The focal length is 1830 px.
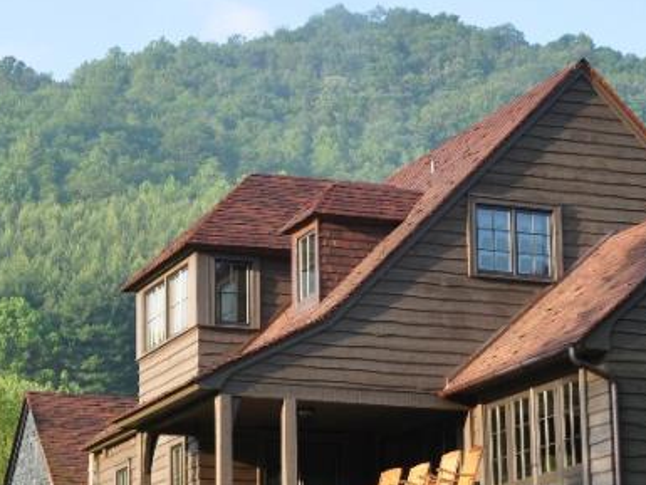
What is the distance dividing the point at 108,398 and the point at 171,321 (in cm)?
1423

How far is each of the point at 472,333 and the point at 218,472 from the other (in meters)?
5.24

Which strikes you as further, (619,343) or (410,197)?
(410,197)

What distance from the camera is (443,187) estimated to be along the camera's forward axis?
31.9 meters

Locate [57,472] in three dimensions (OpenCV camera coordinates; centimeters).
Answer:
(-627, 546, 4302)

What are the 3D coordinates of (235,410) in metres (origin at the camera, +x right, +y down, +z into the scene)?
(-1.42, 2.75, 29.91)

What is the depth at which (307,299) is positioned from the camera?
31.8m

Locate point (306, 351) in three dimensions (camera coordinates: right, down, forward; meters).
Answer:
(-0.27, 1.73, 29.12)

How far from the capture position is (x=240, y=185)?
34865 millimetres

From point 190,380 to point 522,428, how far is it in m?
5.52

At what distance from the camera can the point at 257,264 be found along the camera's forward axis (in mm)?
33083

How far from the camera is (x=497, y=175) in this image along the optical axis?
31287 mm

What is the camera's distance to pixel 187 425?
32203 mm

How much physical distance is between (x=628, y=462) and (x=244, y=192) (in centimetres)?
1027

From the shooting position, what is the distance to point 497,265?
31.1 metres

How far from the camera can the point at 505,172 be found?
31.3 meters

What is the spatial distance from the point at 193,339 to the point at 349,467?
12.0 ft

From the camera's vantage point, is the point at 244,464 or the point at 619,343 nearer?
the point at 619,343

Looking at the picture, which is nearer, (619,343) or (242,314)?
(619,343)

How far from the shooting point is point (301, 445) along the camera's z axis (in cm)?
3303

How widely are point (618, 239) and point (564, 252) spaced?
3.04 feet
